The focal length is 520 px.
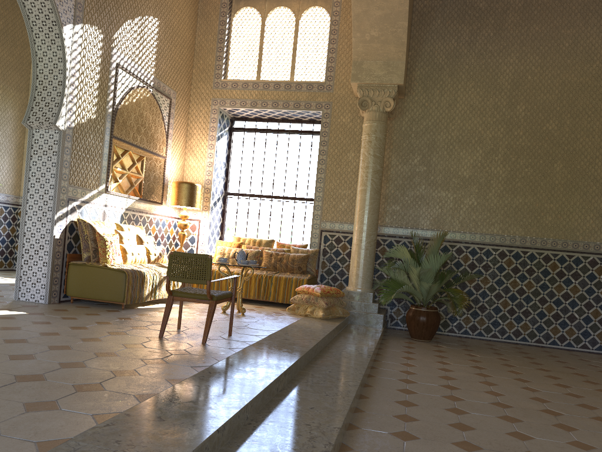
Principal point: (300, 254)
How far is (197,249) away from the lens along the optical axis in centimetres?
1403

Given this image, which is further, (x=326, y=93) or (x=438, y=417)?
(x=326, y=93)

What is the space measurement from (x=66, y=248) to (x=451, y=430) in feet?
24.7

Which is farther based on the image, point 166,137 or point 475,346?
point 166,137

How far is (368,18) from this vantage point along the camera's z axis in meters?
11.4

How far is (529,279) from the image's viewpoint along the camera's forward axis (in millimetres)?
12260

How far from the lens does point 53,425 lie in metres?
3.66

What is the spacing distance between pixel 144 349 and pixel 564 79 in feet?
36.8

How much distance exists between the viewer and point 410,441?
508 centimetres

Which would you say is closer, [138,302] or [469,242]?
[138,302]

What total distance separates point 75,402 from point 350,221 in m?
9.69

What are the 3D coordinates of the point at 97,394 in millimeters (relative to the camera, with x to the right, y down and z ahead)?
(-1732, 1188, 4438)

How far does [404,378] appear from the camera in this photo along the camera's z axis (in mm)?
7696

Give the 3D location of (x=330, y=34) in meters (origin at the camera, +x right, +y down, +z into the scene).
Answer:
(0.74, -5.64, 13.31)

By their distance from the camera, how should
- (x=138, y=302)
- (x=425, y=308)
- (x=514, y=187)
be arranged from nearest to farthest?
(x=138, y=302) → (x=425, y=308) → (x=514, y=187)

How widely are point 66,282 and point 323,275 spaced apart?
6.13m

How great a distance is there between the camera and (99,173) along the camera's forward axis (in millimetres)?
10446

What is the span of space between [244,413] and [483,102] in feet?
34.9

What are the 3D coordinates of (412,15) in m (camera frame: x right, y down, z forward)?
(2.77, -5.92, 12.89)

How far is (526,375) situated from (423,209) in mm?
5159

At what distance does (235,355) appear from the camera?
6482mm

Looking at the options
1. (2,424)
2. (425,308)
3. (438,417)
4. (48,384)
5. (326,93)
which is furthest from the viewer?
(326,93)

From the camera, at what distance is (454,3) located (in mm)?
12681
